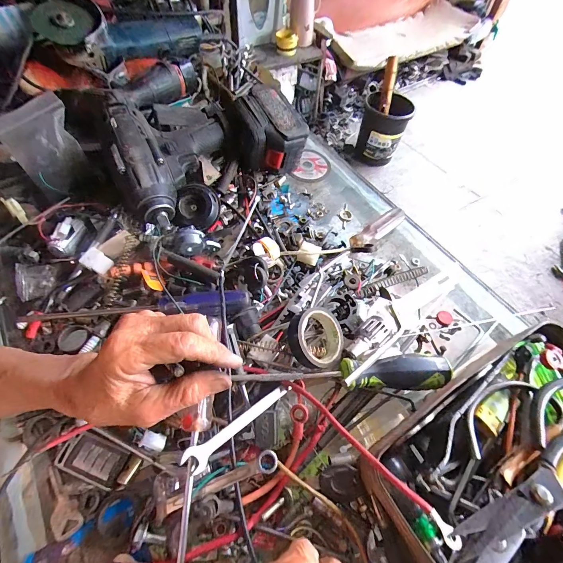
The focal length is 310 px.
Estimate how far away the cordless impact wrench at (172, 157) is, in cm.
42.1
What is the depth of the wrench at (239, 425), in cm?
26.0
